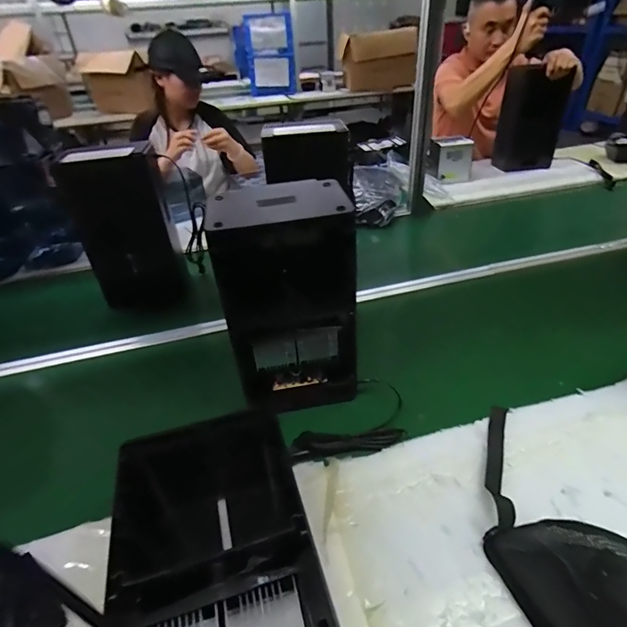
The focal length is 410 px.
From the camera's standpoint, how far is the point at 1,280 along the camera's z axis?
113.8 centimetres

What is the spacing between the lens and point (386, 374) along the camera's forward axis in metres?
1.161

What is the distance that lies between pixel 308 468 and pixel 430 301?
0.698 m

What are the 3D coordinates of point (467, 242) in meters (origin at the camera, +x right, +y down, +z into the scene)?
(0.538, -0.247, 1.452)

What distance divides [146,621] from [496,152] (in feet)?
6.414

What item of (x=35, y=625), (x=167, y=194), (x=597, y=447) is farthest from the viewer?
(x=167, y=194)

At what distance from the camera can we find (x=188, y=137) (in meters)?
1.530

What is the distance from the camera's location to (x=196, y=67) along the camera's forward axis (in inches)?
59.12

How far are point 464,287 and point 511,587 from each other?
2.528 ft

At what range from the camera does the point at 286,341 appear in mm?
685

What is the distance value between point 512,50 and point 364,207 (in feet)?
2.661

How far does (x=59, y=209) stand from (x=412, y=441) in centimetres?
110.3

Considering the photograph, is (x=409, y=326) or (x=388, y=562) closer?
(x=388, y=562)

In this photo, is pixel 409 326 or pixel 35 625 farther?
pixel 409 326

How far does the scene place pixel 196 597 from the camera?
0.369 meters

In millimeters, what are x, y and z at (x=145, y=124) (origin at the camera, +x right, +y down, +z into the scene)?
(-630, -705, 1564)

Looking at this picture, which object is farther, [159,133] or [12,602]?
[159,133]

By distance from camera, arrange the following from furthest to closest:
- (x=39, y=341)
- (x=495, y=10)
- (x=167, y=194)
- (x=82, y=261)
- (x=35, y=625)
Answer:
(x=495, y=10), (x=167, y=194), (x=82, y=261), (x=39, y=341), (x=35, y=625)

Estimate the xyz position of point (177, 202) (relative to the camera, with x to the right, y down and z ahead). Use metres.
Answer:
(-0.491, -0.401, 1.501)

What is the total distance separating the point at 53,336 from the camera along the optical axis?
1.058 meters

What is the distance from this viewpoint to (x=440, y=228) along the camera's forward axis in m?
1.454

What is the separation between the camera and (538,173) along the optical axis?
1.775m

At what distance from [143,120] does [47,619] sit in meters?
1.567
